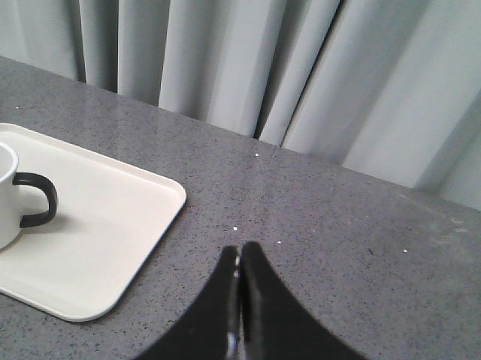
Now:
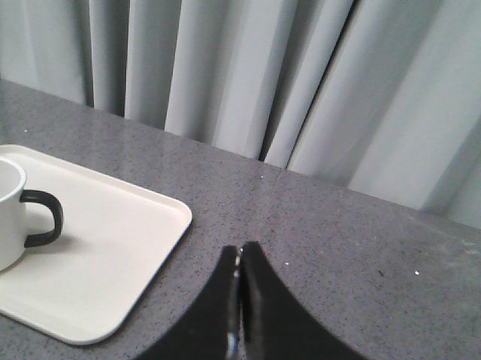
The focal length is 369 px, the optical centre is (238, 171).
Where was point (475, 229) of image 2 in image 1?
[465, 208]
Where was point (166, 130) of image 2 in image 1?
[160, 107]
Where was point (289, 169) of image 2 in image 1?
[284, 146]
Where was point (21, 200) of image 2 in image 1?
[14, 183]
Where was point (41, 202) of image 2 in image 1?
[34, 185]
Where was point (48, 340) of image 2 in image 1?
[46, 316]
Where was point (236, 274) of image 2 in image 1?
on the gripper
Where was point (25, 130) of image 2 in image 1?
[17, 107]
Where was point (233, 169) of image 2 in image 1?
[227, 148]
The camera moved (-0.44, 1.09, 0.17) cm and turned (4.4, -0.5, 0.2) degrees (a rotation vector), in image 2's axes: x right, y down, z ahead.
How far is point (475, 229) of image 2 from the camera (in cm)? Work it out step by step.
Match in image 1: (465, 208)
Lens distortion: small
With the camera's turn undone = (465, 208) rotated by (-4.4, 0.5, -0.2) degrees = (472, 236)
Disparity in y = 236 - 229 = 7 px, too small to triangulate
Depth by eye ≈ 61.1 cm
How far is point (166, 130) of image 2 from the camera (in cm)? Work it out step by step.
Match in image 1: (160, 107)
Lens distortion: small
With the camera's turn undone = (160, 107) rotated by (-4.4, 0.5, -0.2) degrees = (164, 136)
Disparity in y = 136 - 130 = 6 px, too small to triangulate
Depth by eye ≈ 69.3 cm
